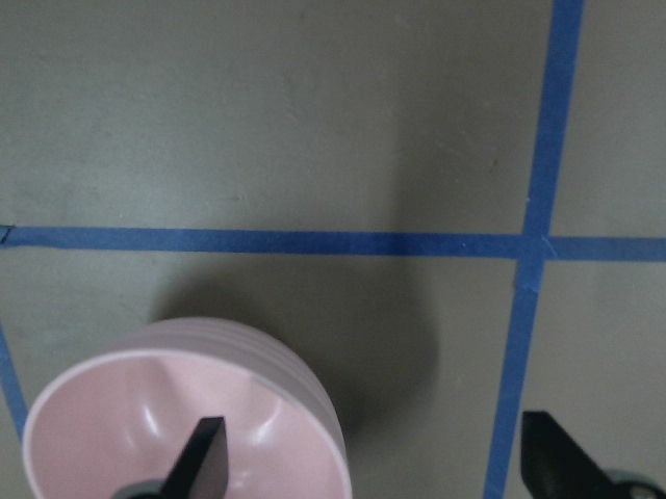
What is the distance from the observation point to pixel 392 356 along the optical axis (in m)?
0.21

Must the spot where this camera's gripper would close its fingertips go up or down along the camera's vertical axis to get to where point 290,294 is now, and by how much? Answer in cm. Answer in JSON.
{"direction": "up", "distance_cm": 4.0}

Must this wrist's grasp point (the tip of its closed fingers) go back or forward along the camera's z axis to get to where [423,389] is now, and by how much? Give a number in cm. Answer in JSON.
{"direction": "forward", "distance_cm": 5.5}

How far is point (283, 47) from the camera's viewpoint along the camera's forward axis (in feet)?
0.54

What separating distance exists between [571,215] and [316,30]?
11.4 cm

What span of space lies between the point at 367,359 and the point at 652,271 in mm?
118

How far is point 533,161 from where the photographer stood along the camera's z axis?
17.3cm

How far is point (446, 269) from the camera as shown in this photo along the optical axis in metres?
0.19

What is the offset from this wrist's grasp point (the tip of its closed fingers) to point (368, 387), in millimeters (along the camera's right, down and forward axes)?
(3, 3, 57)

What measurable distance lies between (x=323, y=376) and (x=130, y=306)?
0.296 ft

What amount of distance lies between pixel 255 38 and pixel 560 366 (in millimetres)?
178

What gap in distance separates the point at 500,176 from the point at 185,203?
12.0cm

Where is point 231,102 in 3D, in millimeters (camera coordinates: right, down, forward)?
(-37, -53, 173)

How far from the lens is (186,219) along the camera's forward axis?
0.631 feet

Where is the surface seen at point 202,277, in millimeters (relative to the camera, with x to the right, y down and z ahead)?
(-55, 11, 202)

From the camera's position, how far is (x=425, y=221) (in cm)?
18.5

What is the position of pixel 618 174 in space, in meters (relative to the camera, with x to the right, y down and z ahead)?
(0.102, -0.028, 0.173)

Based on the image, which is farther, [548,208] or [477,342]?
[477,342]

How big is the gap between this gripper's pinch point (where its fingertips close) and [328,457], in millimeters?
39

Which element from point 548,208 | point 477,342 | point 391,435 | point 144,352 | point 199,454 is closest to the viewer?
point 199,454

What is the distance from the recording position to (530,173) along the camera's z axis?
17.5 centimetres

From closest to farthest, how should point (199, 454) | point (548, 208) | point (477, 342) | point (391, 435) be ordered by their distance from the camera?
point (199, 454), point (548, 208), point (477, 342), point (391, 435)

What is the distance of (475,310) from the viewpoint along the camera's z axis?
0.20 meters

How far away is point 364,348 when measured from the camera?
209mm

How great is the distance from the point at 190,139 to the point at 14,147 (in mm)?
71

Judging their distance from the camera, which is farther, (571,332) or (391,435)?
(391,435)

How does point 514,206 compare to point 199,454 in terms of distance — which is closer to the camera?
point 199,454
